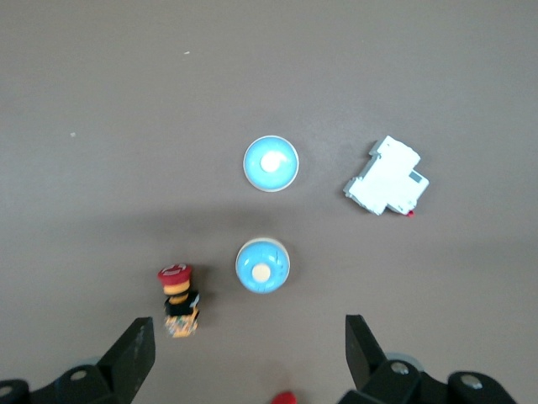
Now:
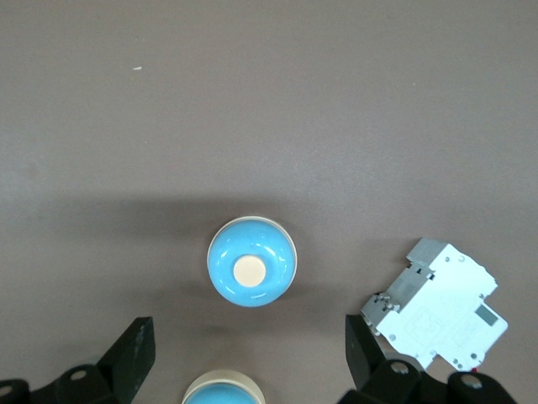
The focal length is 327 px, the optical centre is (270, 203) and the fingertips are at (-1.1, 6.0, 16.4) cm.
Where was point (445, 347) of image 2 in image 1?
[392, 198]
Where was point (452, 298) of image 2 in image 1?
[393, 168]
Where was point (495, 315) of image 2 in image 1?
[420, 176]
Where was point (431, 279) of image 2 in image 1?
[380, 159]
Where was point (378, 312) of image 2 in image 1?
[351, 184]
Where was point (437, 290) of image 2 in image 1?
[384, 165]
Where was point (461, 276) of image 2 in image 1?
[398, 155]
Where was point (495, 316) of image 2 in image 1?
[420, 177]
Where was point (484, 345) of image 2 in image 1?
[416, 195]
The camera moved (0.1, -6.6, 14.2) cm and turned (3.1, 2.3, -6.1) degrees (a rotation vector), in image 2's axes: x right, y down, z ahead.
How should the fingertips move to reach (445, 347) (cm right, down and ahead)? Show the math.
In image 1: (392, 198)
Lens distortion: small
With the camera's turn undone = (392, 198) rotated by (-3.1, -2.3, 6.1) degrees = (376, 228)
Shift in y = 228 - 347 = -119 px
Pixels from centre = 228 - 203 = 25 px
Depth = (focal length * move down - pixels from centre * move ahead) / shift = (327 * (-6.6) - 25 * 14.2) / (-119) = (-2158.2 - 355) / (-119) = -2513.2 / (-119) = 21.1 cm
Right of the camera ~ 11.4 cm
Down from the camera ~ 9.5 cm
From the fingertips = (right, down, depth) - fingertips = (11.4, 9.5, 21.1) - (-1.1, 6.0, 16.4) = (12.5, 3.5, 4.7) cm
Between the fingers? no
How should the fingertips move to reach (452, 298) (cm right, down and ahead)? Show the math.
In image 1: (393, 168)
Lens distortion: small
With the camera's turn undone = (393, 168) rotated by (-3.1, -2.3, 6.1) degrees = (380, 198)
Shift in y = 198 - 298 = -100 px
Pixels from centre = 198 - 203 = -5 px
Depth = (focal length * move down - pixels from centre * move ahead) / shift = (327 * (-6.6) - (-5) * 14.2) / (-100) = (-2158.2 - (-71)) / (-100) = -2087.2 / (-100) = 20.9 cm
Right of the camera ~ 11.8 cm
Down from the camera ~ 6.2 cm
From the fingertips = (right, down, depth) - fingertips = (11.8, 6.2, 20.9) - (-1.1, 6.0, 16.4) = (12.9, 0.2, 4.5) cm
Between the fingers? no
